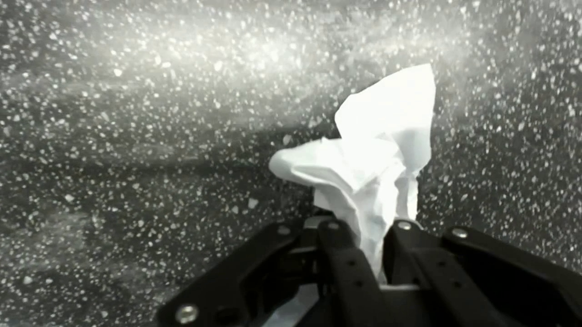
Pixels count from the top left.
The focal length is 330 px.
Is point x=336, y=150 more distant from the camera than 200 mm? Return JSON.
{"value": false}
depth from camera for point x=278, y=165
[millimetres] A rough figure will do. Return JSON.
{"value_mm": 148}
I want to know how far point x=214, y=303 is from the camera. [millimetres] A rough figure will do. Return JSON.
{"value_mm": 86}
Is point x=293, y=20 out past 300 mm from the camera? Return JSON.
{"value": false}
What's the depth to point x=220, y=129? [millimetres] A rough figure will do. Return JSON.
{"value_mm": 166}
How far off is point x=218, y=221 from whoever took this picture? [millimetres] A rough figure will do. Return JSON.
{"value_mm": 174}
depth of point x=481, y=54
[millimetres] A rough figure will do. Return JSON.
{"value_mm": 164}
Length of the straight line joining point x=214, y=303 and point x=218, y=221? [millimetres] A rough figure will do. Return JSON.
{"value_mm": 90}
